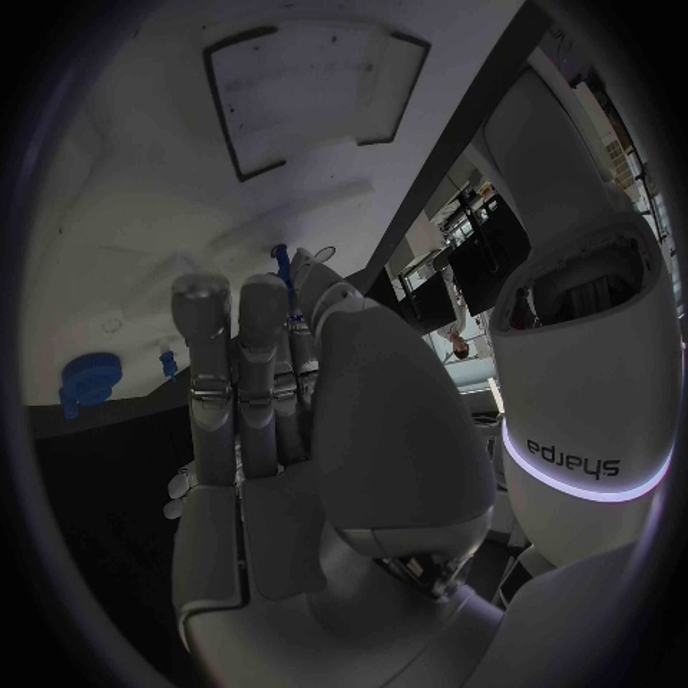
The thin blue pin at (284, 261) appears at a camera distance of 12 centimetres.
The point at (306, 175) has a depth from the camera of 9 centimetres.
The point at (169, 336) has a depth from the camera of 14 centimetres.
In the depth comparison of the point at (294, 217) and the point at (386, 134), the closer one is the point at (386, 134).
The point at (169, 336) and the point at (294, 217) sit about 14 centimetres from each other.
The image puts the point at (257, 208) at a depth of 9 centimetres.
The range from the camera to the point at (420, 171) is 13 centimetres.
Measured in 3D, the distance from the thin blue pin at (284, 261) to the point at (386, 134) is 8 centimetres.
